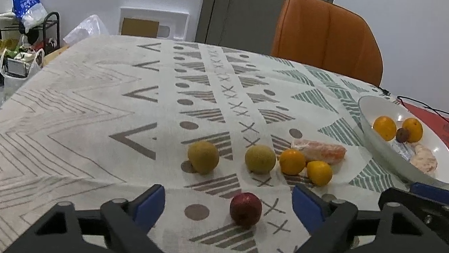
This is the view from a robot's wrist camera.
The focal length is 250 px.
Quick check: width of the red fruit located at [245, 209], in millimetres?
approximately 24 millimeters
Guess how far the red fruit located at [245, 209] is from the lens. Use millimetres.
approximately 173 millimeters
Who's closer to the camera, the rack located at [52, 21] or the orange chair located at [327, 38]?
the orange chair
